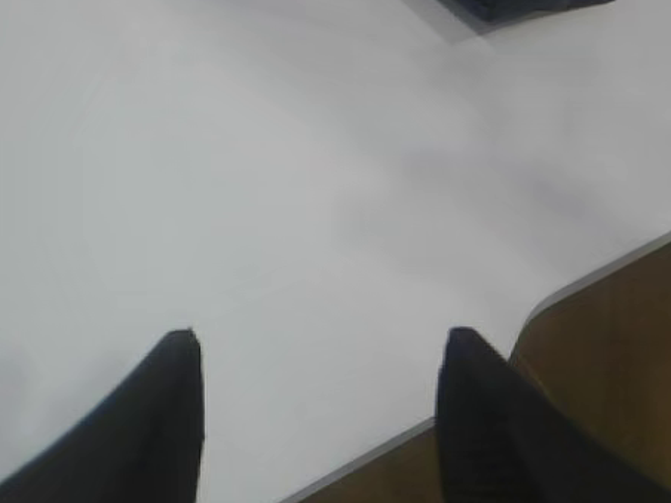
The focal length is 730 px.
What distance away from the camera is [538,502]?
0.247 feet

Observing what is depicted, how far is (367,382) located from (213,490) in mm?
90

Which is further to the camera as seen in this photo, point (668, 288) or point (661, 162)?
point (668, 288)

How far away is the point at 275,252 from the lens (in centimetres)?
41.9

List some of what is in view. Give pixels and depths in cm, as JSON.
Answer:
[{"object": "table", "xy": [126, 153], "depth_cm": 45.9}]

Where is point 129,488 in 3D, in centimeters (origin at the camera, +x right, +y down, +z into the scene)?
(-2.2, 2.5, 8.0)

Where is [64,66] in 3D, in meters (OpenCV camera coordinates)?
(-0.191, -0.131, 0.501)

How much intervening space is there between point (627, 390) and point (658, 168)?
0.774 meters

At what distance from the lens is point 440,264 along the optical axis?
16.16 inches

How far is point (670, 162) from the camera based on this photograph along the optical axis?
17.08 inches

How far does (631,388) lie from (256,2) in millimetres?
870

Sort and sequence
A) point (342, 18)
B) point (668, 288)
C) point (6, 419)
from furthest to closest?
point (668, 288), point (342, 18), point (6, 419)

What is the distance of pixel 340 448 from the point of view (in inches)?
14.23

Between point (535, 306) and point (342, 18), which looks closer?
point (535, 306)

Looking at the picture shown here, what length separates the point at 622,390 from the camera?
3.688 feet

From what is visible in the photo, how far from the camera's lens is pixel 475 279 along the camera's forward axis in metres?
0.405

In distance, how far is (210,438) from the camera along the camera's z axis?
367 mm

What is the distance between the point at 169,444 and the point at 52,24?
1.649ft
